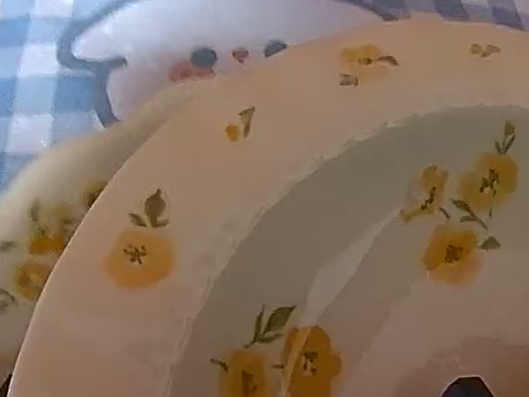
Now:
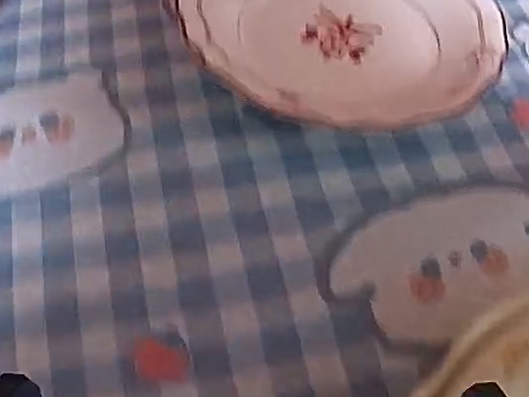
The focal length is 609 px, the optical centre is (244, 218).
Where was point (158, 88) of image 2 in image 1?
out of view
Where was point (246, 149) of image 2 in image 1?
out of view
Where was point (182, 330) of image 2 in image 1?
out of view
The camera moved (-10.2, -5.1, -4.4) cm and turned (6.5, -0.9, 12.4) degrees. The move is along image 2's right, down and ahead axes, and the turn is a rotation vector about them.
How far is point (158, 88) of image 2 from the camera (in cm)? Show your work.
In image 1: out of view, so can't triangulate
Estimated depth ~ 31.3 cm
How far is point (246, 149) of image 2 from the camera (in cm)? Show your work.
In image 1: out of view, so can't triangulate
Estimated depth ~ 29.2 cm
